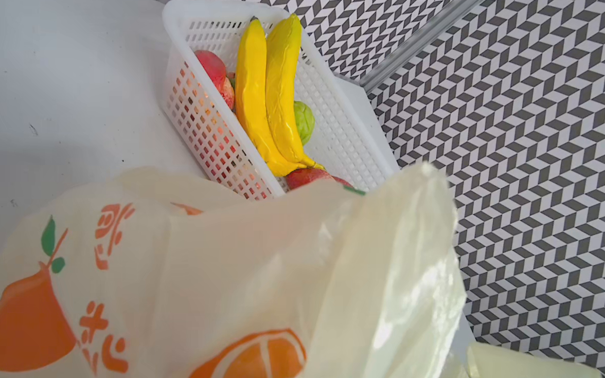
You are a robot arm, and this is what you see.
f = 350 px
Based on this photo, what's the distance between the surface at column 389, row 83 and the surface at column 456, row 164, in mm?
Around 260mm
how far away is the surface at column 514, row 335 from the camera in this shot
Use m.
Around 0.772m
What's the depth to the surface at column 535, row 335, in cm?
Around 75.0cm
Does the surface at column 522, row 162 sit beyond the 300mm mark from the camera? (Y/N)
Y
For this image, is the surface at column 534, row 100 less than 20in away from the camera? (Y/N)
N
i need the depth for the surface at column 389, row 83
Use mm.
Around 929mm
